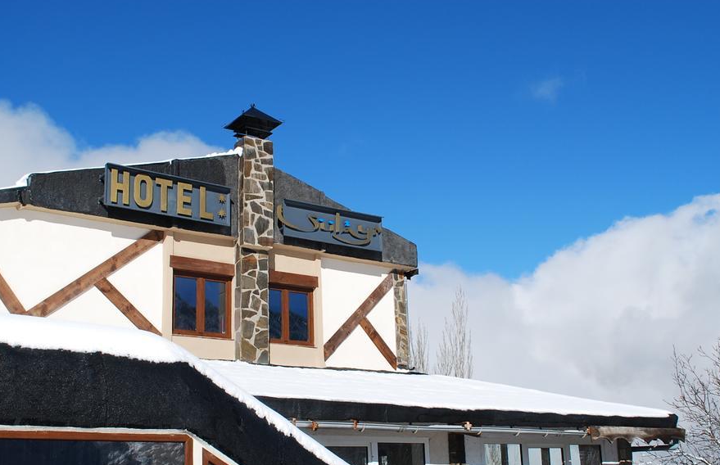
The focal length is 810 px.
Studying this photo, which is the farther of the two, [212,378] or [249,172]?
[249,172]

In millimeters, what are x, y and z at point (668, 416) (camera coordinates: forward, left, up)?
(14996, -5630, -3363)

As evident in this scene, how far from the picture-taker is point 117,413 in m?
4.43

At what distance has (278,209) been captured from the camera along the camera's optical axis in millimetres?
16394

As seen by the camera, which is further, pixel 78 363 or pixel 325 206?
pixel 325 206

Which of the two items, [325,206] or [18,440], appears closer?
[18,440]

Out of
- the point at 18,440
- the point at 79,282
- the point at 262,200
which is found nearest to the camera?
the point at 18,440

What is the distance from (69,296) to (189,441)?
9530mm

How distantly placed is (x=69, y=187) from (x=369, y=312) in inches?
273

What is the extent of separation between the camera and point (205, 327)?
15073mm

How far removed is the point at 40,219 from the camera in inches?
525

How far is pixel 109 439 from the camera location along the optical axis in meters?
4.38

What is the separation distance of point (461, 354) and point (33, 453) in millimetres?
29177

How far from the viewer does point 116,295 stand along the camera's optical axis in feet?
45.8

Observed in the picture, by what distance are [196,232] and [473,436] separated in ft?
20.5

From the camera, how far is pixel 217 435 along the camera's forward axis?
4737 millimetres

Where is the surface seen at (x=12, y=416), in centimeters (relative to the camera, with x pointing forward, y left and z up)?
(405, 177, -94)

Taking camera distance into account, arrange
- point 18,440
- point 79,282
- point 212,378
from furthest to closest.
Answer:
point 79,282, point 212,378, point 18,440

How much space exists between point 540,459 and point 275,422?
1053 centimetres

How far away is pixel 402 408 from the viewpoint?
11323 mm

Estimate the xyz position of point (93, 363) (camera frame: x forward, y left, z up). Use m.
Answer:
(4.46, 1.49, -0.73)

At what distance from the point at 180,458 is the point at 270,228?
1150cm

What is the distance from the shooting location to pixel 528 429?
12996mm
